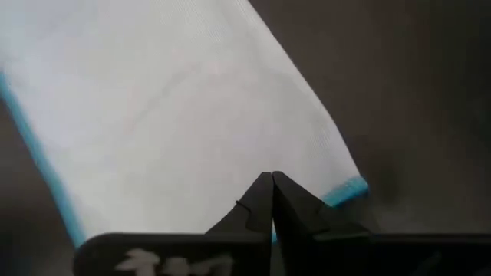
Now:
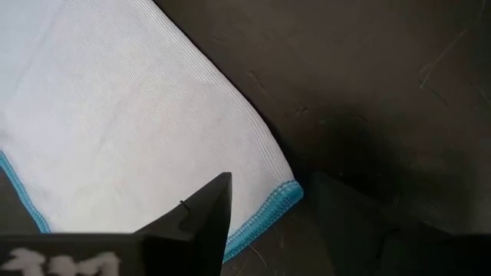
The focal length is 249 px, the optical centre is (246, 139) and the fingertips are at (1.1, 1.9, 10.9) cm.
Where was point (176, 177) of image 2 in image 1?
[230, 164]
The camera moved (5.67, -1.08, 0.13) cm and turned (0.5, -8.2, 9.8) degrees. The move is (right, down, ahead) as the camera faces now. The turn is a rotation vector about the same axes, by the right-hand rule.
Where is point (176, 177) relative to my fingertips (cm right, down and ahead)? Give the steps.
Same point in image 1: (230, 164)
Lens distortion: small
With the camera's turn undone = (230, 164) rotated by (-0.5, 8.2, -9.8) degrees = (270, 166)
Disparity in x = 270 - 176 = 94 px
Pixels from centre = 270 - 246 = 24 px
Depth = (focal length * move right - pixels from centre * move ahead) / disparity = (249 * 5.67 - 24 * 0.13) / 94 = (1411.83 - 3.12) / 94 = 1408.71 / 94 = 15.0 cm
Right of the camera = (x - centre x) * depth / focal length = (176 - 246) * 15.0 / 249 = -4.2 cm
Down from the camera = (y - centre y) * depth / focal length = (177 - 139) * 15.0 / 249 = 2.3 cm
Offset = (right, down, depth) - fingertips = (-4.2, 2.3, 15.0) - (1.1, 1.9, 10.9) = (-5.3, 0.4, 4.1) cm
Between the fingers? no
